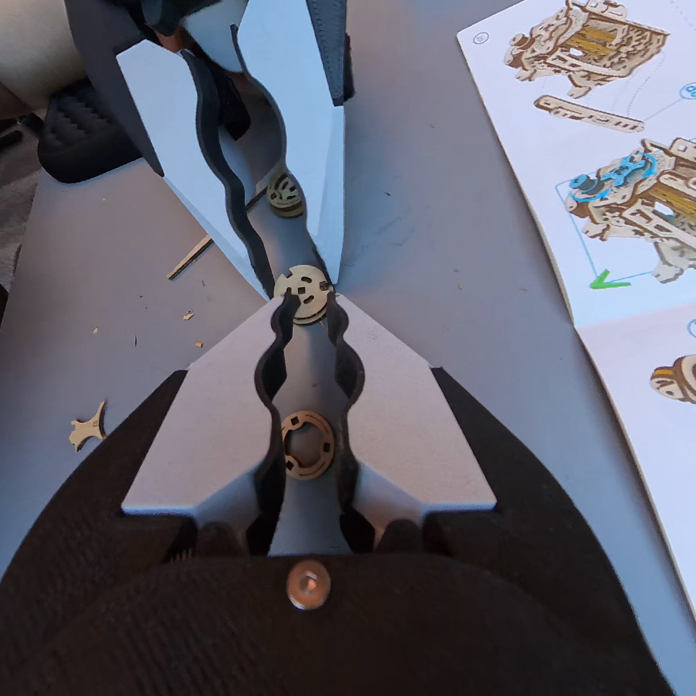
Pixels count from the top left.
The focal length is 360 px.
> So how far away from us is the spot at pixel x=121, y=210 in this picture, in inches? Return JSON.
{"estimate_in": 8.8}
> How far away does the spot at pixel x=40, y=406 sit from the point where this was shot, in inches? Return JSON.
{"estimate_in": 7.9}
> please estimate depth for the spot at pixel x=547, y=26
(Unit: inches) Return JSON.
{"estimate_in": 6.3}
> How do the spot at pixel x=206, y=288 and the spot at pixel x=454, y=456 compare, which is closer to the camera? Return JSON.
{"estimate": "spot at pixel x=454, y=456"}
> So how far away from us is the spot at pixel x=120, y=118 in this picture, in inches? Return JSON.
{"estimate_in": 4.9}
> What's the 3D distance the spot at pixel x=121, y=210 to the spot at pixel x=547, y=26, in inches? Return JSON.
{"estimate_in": 9.8}
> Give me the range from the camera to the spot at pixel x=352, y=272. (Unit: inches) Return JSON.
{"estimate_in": 6.3}
